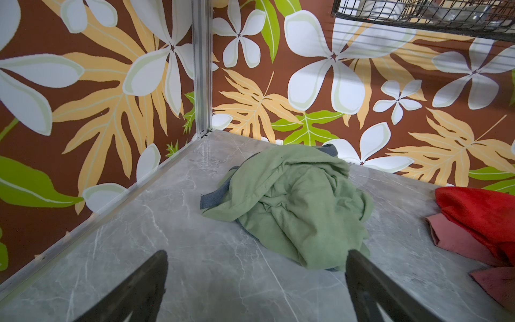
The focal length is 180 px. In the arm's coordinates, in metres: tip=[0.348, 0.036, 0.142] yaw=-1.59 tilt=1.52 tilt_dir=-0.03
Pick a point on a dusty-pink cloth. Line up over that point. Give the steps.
Dusty-pink cloth: pixel (453, 238)
Going straight down, the gripper lands: below the picture
Offset right in the picture ≈ 0.337 m
Offset up in the picture ≈ 0.132 m
Picture right, in the arm's axes = (cos(yaw), sin(yaw)) = (cos(-1.59), sin(-1.59)) = (-0.019, -1.000)
Picture up, in the arm's axes = (-sin(yaw), cos(yaw)) = (1.000, -0.019)
Move = offset right * picture right + offset up * picture up = 0.337 * (-0.019, -1.000) + 0.132 * (1.000, -0.019) = (0.126, -0.340) m
Goal = tip + move = (0.348, 0.036) + (0.126, -0.340) = (0.474, -0.304) m
Length of the move = sqrt(0.126^2 + (-0.340)^2) = 0.363 m
Lined up before moving (within 0.02 m)? 0.363 >= 0.02, so no
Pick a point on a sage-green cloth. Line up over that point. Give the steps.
Sage-green cloth: pixel (294, 199)
Going straight down, the gripper lands: below the picture
Offset right in the picture ≈ 0.062 m
Offset up in the picture ≈ 0.128 m
Picture right, in the arm's axes = (cos(yaw), sin(yaw)) = (cos(-1.59), sin(-1.59)) = (-0.019, -1.000)
Picture up, in the arm's axes = (-sin(yaw), cos(yaw)) = (1.000, -0.019)
Move = offset right * picture right + offset up * picture up = 0.062 * (-0.019, -1.000) + 0.128 * (1.000, -0.019) = (0.127, -0.064) m
Goal = tip + move = (0.348, 0.036) + (0.127, -0.064) = (0.475, -0.028) m
Length of the move = sqrt(0.127^2 + (-0.064)^2) = 0.142 m
Lined up before moving (within 0.02 m)? 0.142 >= 0.02, so no
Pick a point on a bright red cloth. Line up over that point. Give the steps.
Bright red cloth: pixel (464, 208)
Going straight down, the gripper lands: below the picture
Offset right in the picture ≈ 0.380 m
Offset up in the picture ≈ 0.172 m
Picture right, in the arm's axes = (cos(yaw), sin(yaw)) = (cos(-1.59), sin(-1.59)) = (-0.019, -1.000)
Picture up, in the arm's axes = (-sin(yaw), cos(yaw)) = (1.000, -0.019)
Move = offset right * picture right + offset up * picture up = 0.380 * (-0.019, -1.000) + 0.172 * (1.000, -0.019) = (0.165, -0.383) m
Goal = tip + move = (0.348, 0.036) + (0.165, -0.383) = (0.513, -0.347) m
Length of the move = sqrt(0.165^2 + (-0.383)^2) = 0.417 m
Lined up before moving (within 0.02 m)? 0.417 >= 0.02, so no
